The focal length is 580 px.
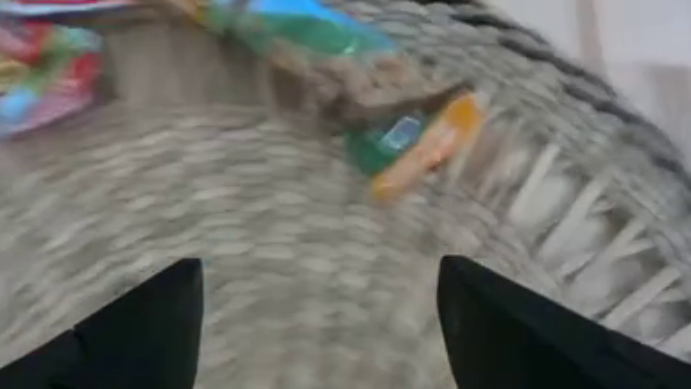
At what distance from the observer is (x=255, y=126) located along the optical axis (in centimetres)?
18.5

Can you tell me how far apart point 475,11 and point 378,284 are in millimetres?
102

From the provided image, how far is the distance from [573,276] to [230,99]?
123mm

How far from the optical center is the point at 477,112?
0.573 feet

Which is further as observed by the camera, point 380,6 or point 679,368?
point 380,6

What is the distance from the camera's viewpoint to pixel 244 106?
7.34 inches

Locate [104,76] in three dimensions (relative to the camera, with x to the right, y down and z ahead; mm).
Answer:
(-78, -38, 179)

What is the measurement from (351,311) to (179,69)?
95mm

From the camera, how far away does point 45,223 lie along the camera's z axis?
0.539ft

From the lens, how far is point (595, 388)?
0.067 metres

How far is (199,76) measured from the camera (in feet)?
0.610

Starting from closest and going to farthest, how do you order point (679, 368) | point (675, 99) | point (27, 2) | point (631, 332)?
point (679, 368) → point (27, 2) → point (631, 332) → point (675, 99)

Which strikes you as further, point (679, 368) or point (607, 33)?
point (607, 33)

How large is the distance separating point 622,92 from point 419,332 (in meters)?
0.114

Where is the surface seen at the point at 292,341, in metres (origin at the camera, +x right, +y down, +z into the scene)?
(-0.016, 0.043, 0.171)

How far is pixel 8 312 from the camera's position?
15.6cm

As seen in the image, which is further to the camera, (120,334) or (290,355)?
(290,355)

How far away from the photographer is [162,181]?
6.88 inches

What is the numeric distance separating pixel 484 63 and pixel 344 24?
6.2 centimetres

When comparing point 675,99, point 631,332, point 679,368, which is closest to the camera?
point 679,368

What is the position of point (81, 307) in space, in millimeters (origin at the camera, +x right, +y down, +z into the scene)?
(-77, 33, 161)

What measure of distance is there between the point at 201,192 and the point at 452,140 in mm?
77

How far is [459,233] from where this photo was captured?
0.621ft
